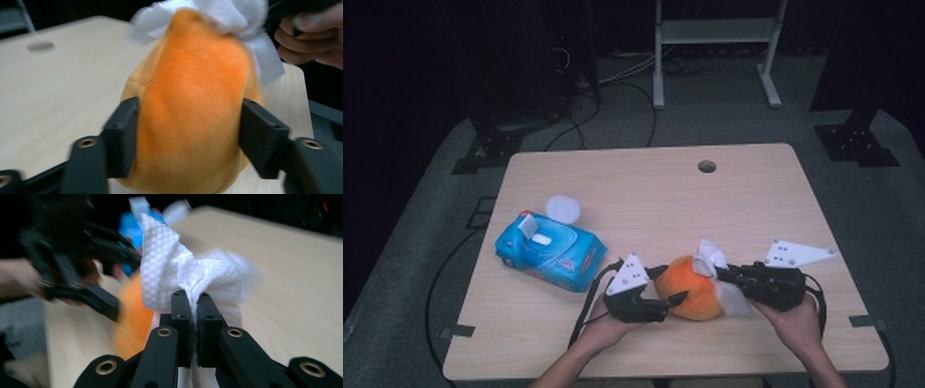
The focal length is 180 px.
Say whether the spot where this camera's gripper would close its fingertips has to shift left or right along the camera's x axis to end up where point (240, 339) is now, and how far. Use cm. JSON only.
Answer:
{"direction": "right", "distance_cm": 1.7}

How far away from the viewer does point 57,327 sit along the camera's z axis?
276 mm

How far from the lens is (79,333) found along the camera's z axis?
26.2 centimetres

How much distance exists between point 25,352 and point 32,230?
3.973ft

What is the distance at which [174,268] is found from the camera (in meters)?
0.10

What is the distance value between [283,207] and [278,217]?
0.07m

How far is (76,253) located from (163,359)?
0.18 metres

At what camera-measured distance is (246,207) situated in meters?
1.47

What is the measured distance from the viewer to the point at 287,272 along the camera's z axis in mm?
325

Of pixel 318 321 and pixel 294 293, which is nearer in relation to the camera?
pixel 318 321

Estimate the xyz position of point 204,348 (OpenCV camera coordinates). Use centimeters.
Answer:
(1.5, 2.5, 7.5)

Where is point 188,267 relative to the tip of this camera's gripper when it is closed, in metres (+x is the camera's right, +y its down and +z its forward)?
(0.001, -0.022, -0.013)

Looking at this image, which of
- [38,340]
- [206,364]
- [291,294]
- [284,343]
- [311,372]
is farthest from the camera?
[38,340]

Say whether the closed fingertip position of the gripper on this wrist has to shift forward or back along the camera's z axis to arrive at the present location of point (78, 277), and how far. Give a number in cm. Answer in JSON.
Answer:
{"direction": "forward", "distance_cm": 4.6}

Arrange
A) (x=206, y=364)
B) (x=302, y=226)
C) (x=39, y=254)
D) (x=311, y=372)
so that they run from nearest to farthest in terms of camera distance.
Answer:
(x=311, y=372)
(x=206, y=364)
(x=39, y=254)
(x=302, y=226)

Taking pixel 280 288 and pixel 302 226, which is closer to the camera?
pixel 280 288

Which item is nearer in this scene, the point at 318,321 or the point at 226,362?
the point at 226,362

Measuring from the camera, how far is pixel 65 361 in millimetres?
228

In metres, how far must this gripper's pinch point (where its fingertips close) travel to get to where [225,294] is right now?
0.03

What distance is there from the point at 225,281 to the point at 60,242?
0.17 meters

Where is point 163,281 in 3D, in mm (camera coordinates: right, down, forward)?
(-4, -6, 101)

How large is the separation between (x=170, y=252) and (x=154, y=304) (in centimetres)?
3.2

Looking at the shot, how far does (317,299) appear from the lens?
26.9 centimetres

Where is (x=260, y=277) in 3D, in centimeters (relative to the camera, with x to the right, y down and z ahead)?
(16.4, -2.6, 32.2)

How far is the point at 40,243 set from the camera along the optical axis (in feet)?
0.54

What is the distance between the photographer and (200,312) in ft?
0.27

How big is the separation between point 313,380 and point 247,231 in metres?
0.50
